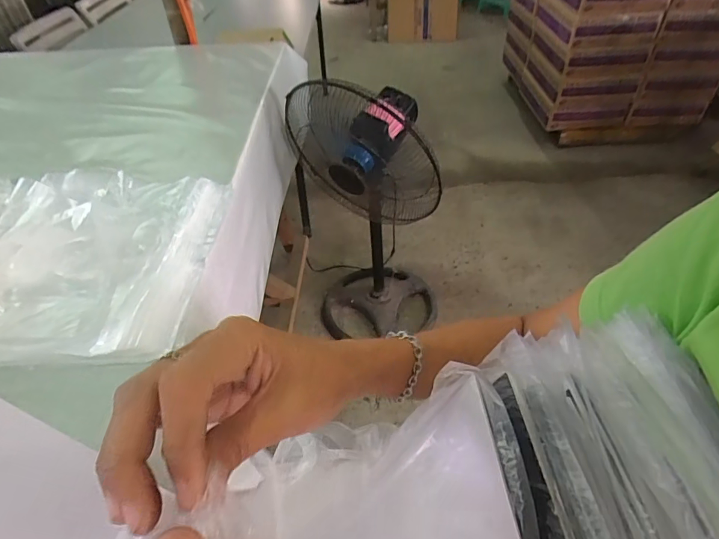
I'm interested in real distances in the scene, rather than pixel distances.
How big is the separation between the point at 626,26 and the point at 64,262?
5.997ft

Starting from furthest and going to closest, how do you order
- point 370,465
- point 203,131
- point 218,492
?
point 203,131, point 370,465, point 218,492

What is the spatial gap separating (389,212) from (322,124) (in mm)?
280

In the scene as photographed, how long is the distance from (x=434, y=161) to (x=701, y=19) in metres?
1.38

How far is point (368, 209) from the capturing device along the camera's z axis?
1.11 metres

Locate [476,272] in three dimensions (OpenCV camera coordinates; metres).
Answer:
(0.416, 0.009, 1.564)

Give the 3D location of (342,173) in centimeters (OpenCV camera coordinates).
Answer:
(-3.8, -21.1, 97.3)

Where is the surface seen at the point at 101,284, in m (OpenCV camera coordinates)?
(-0.287, 0.016, 0.500)

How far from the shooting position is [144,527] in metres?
0.16

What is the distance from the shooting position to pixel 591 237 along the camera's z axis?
5.330 ft

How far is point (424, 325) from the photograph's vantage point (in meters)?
1.49

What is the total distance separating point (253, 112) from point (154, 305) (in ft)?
1.62

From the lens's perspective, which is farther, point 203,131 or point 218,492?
point 203,131

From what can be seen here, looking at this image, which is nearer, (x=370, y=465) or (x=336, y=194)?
(x=370, y=465)

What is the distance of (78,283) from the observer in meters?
0.50

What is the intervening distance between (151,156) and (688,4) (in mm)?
1793

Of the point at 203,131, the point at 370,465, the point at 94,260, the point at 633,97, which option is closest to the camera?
the point at 370,465

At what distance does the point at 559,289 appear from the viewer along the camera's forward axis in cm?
149.3

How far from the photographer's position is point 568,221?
1.68 m

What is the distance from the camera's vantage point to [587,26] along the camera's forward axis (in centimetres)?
154.1

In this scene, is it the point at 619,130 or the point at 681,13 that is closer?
the point at 681,13

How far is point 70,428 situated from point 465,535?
1.136ft

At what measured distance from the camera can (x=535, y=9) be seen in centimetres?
179.9
